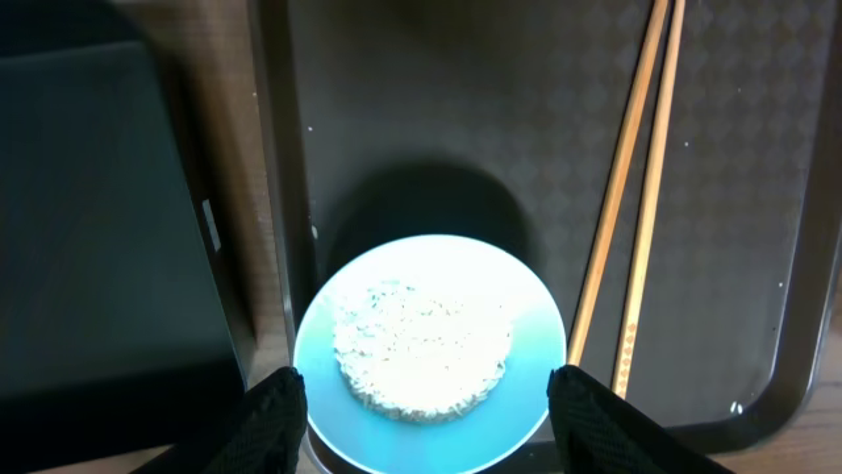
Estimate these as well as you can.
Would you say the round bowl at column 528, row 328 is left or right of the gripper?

Right

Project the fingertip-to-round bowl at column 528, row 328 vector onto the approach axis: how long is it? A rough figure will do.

10 centimeters

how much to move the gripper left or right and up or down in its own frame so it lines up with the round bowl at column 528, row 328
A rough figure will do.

Right 5 centimeters, down 6 centimeters

